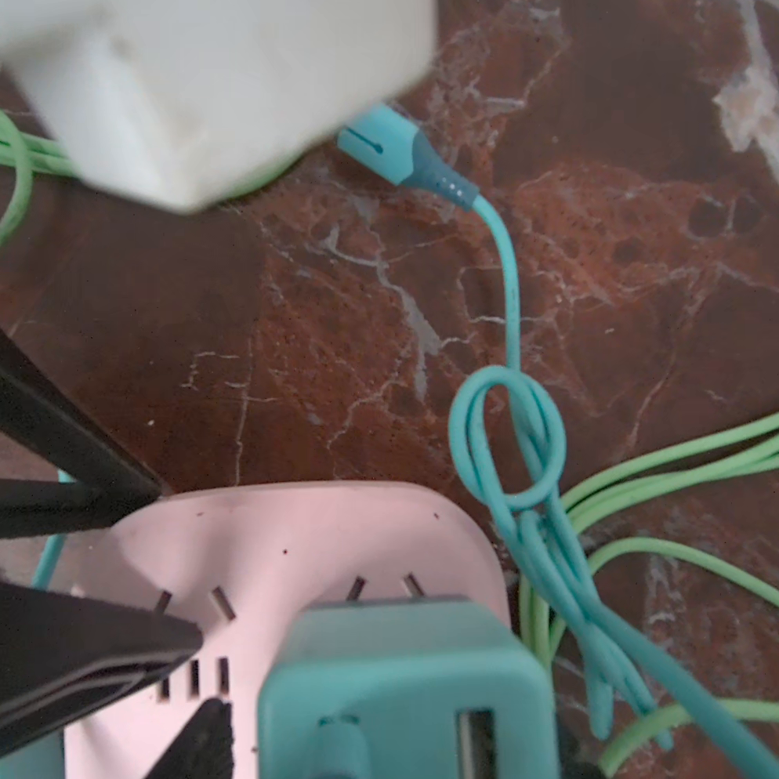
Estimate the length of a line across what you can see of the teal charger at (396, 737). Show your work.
True size ≈ 3.9 cm
Endpoints: (259, 750), (554, 723)
Size in the image = √((554 - 259)² + (750 - 723)²) = 296 px
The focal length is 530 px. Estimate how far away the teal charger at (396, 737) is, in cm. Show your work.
Distance = focal length · true size / size in the image = 530 · 3.9 / 296 = 7.0 cm
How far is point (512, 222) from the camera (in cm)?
15.4
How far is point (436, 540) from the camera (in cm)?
11.8
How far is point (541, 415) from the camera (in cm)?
12.8
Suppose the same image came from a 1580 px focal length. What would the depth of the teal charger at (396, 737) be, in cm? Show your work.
Distance = focal length · true size / size in the image = 1580 · 3.9 / 296 = 20.8 cm
